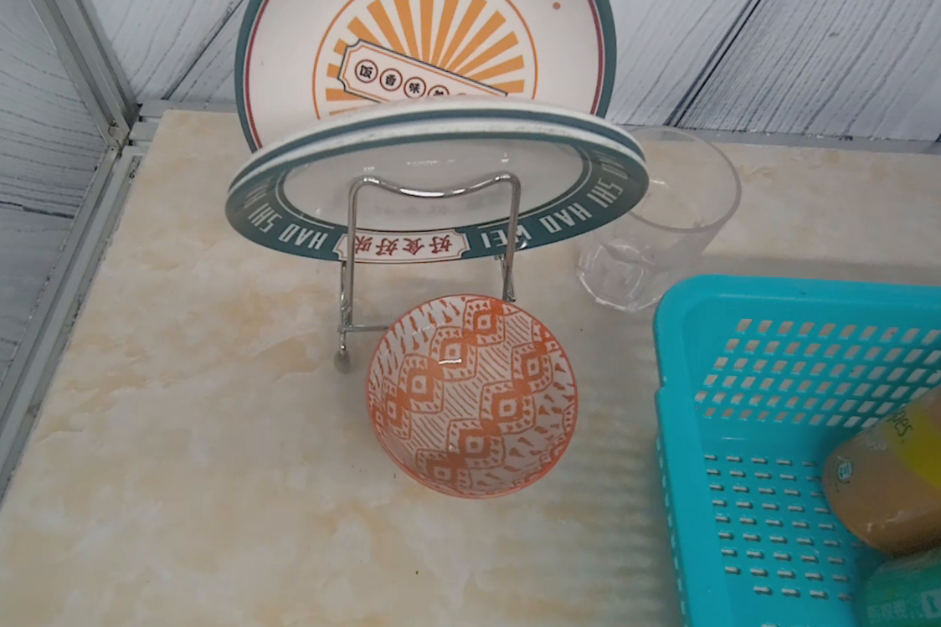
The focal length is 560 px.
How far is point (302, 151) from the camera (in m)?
0.202
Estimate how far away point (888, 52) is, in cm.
43.6
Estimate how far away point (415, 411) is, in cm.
34.5
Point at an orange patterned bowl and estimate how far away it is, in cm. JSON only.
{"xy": [470, 372], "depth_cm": 35.6}
